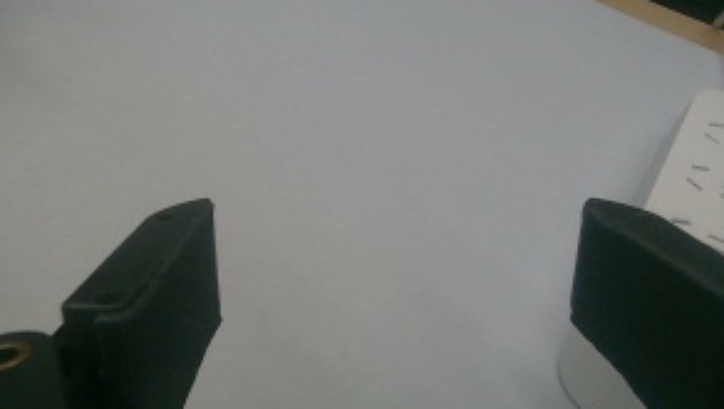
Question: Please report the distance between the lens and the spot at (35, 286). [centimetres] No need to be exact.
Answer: 19

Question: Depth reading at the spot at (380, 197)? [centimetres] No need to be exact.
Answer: 25

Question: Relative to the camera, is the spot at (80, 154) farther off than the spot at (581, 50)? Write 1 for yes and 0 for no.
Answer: 0

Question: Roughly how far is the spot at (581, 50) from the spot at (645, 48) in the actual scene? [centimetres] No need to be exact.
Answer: 5

